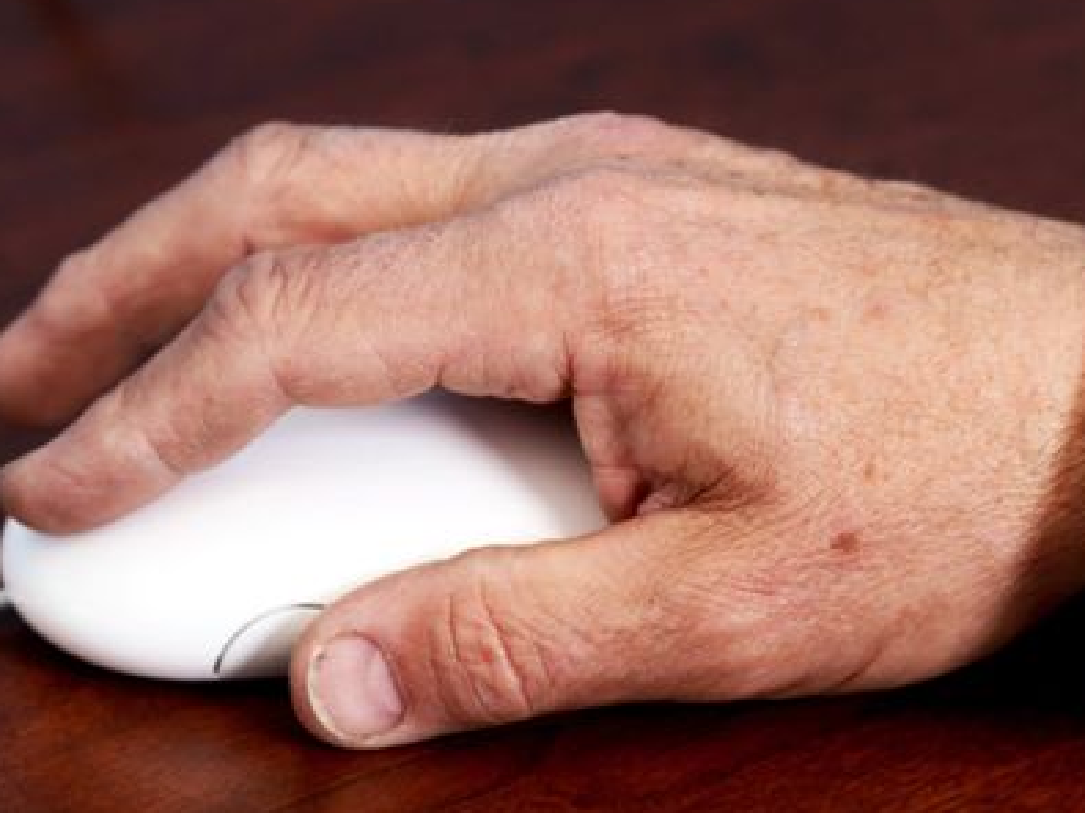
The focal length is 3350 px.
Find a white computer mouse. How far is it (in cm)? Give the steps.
Position in the image: (298, 531)
Opposite edges: (28, 619), (578, 443)
Size in pixels = sqrt((578 - 28)^2 + (619 - 443)^2) = 577 px
Real size: about 9.4 cm
Depth = focal length * real size / size in pixels = 3350 * 9.4 / 577 = 54.6 cm
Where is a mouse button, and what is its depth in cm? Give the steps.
Position in the image: (265, 644)
Opposite edges: (218, 677), (320, 605)
Size in pixels = sqrt((320 - 218)^2 + (677 - 605)^2) = 125 px
Real size: about 2.0 cm
Depth = focal length * real size / size in pixels = 3350 * 2.0 / 125 = 53.6 cm
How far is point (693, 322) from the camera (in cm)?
52.7
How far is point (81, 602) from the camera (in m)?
0.55
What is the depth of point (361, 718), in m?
0.53
